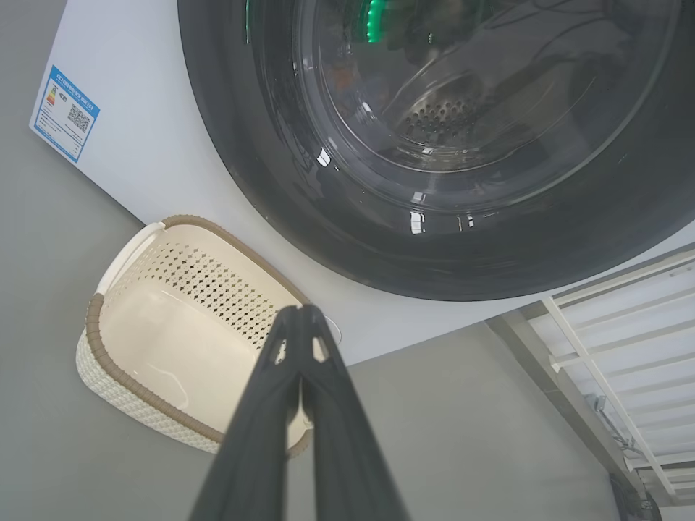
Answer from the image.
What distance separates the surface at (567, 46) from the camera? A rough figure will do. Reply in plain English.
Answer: Measured from the camera, the surface at (567, 46) is 30 cm away.
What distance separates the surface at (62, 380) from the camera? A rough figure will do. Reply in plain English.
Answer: Measured from the camera, the surface at (62, 380) is 35 cm away.
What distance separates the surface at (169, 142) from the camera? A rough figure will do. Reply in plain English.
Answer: Measured from the camera, the surface at (169, 142) is 39 cm away.
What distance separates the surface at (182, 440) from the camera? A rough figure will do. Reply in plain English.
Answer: Measured from the camera, the surface at (182, 440) is 38 cm away.
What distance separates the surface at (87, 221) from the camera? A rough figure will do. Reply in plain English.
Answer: Measured from the camera, the surface at (87, 221) is 45 cm away.
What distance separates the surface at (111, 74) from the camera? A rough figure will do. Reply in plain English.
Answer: Measured from the camera, the surface at (111, 74) is 35 cm away.
